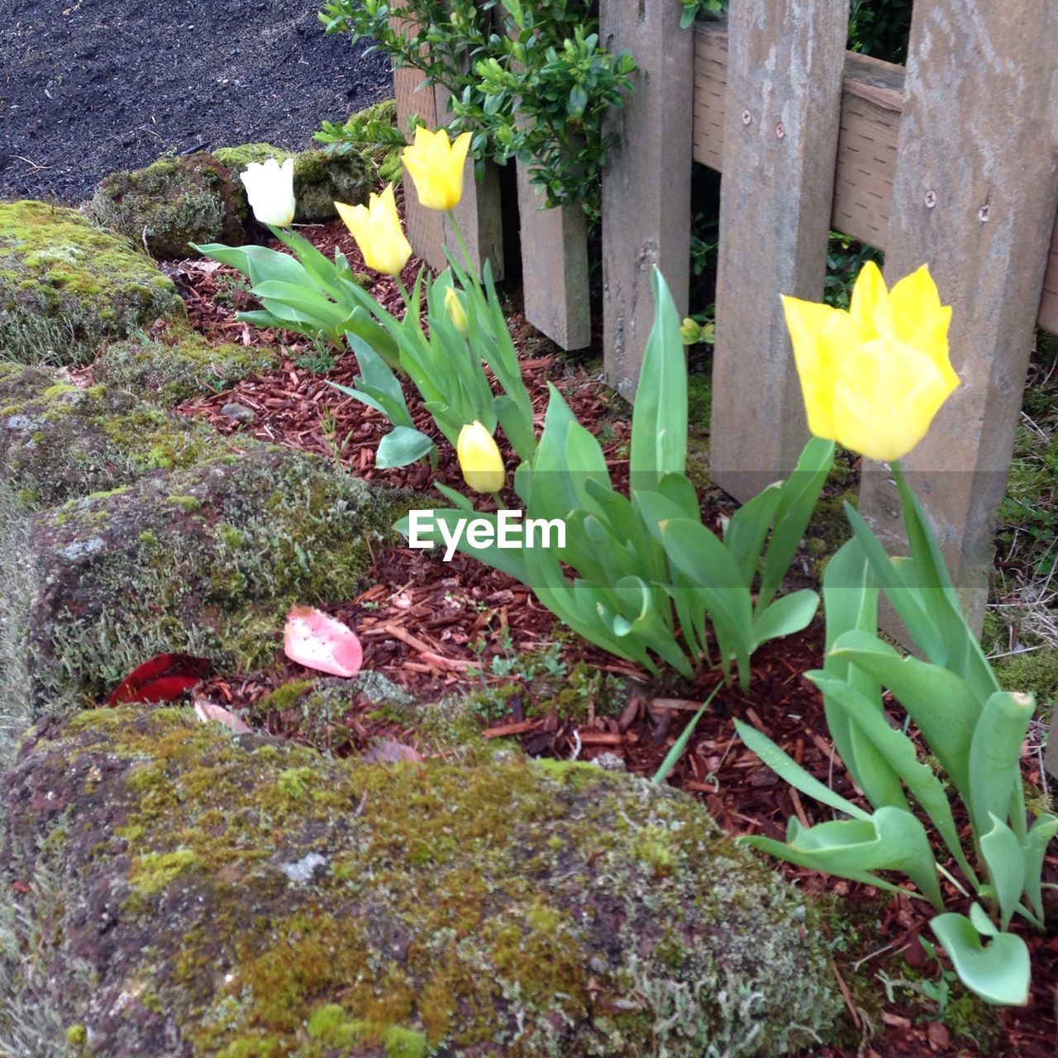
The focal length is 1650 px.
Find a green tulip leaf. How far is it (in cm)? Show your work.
Location: (922, 698)
Edge pixels: (856, 631), (968, 802)
Apparent size = sqrt((968 - 856)^2 + (802 - 631)^2) = 204 px
True size: about 9.0 cm
Depth = focal length * true size / apparent size = 1650 * 9.0 / 204 = 72.8 cm
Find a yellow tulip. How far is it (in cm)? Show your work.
Location: (874, 363)
Edge pixels: (864, 454), (876, 265)
Apparent size = sqrt((876 - 864)^2 + (454 - 265)^2) = 189 px
True size: about 7.5 cm
Depth = focal length * true size / apparent size = 1650 * 7.5 / 189 = 65.5 cm
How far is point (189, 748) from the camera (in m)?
0.841
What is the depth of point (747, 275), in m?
0.992
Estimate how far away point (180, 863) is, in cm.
77.0
